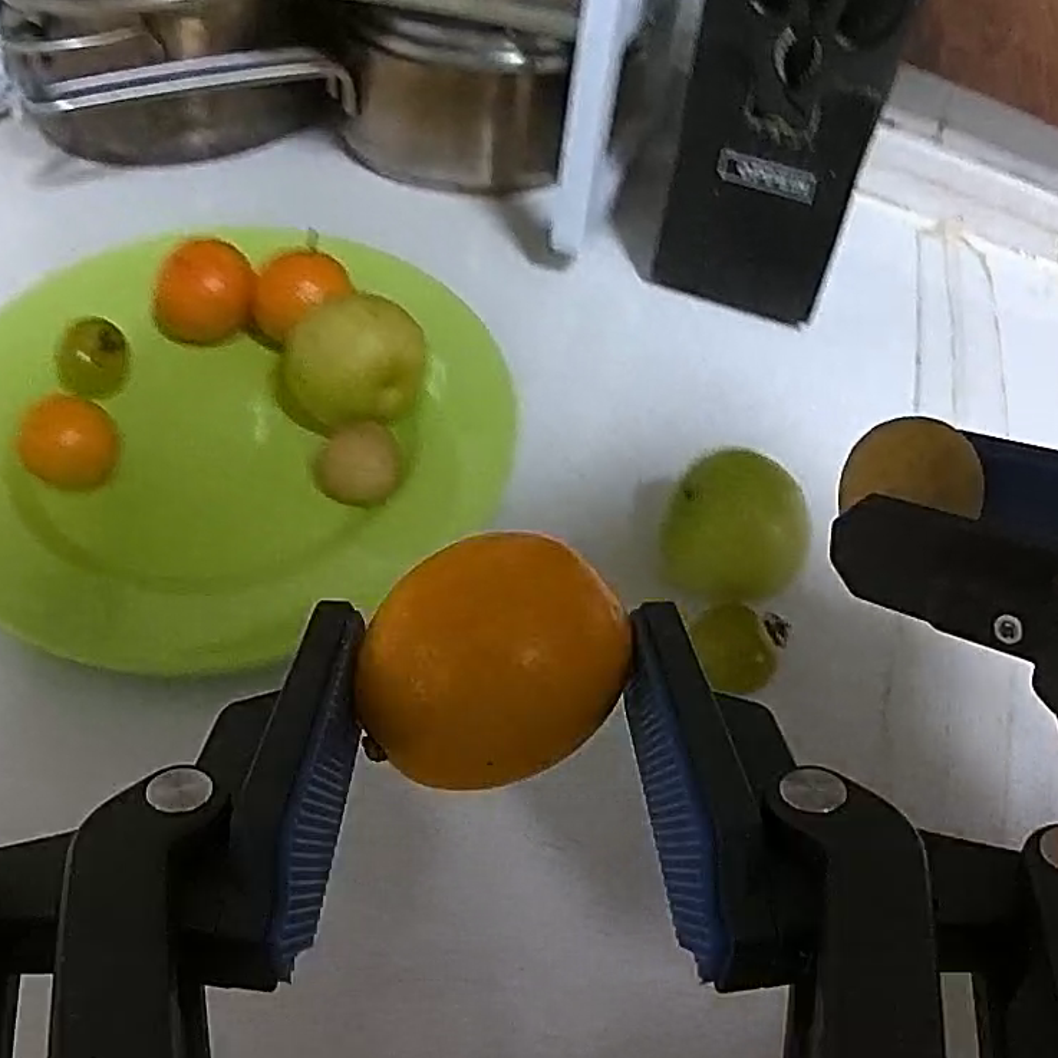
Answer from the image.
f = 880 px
1. Along the viewing direction, how far away is the green plate at (x=197, y=563)? A rough figure will do.
approximately 11 inches
2. 2 inches: is the round orange at (x=491, y=666) wider than that? True or false?
false
3. How far is the round orange at (x=491, y=666) from me, looking through this camera? A rough figure will do.
approximately 4 inches
